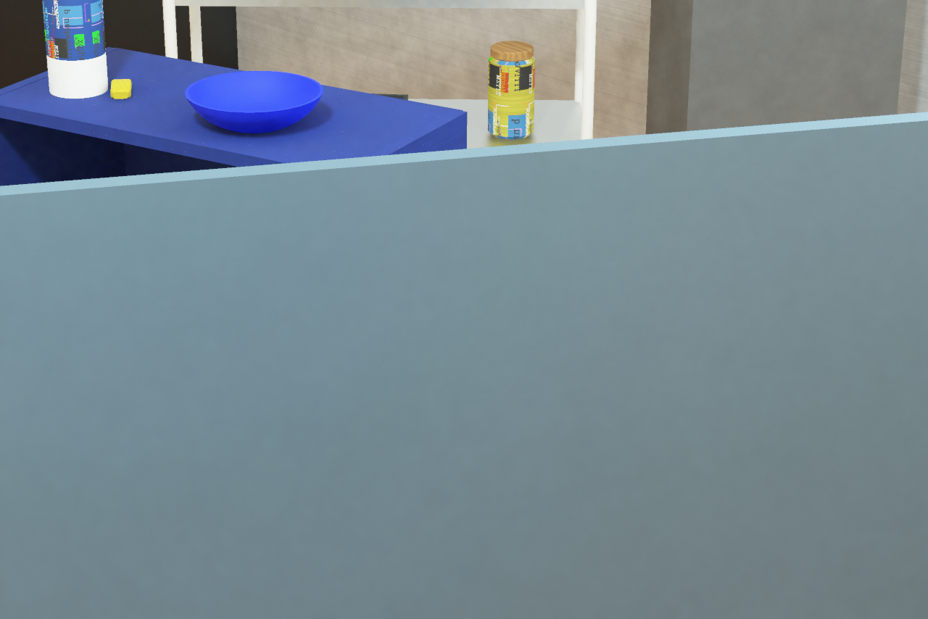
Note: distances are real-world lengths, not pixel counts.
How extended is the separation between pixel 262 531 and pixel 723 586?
0.41 meters

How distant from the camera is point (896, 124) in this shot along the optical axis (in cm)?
165.6

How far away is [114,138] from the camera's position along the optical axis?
2053 millimetres

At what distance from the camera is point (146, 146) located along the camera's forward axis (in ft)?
6.68

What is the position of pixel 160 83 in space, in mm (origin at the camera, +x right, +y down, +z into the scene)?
(-317, -236, 2183)

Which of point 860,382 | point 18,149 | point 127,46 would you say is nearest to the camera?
point 860,382

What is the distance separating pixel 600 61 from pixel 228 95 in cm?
307.8

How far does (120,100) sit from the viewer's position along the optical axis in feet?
6.99

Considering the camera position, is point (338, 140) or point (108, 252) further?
point (338, 140)

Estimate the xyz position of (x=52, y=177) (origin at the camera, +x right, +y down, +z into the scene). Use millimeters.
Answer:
(-442, -141, 2243)

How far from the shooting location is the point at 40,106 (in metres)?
2.11

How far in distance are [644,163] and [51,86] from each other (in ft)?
2.56

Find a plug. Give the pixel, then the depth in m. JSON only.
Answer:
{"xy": [121, 88], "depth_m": 2.132}

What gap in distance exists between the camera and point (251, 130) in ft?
6.61

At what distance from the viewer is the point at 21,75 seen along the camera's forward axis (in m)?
5.64

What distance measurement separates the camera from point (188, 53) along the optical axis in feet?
19.75

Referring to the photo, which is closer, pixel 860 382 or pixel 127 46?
pixel 860 382

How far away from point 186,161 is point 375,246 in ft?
2.52
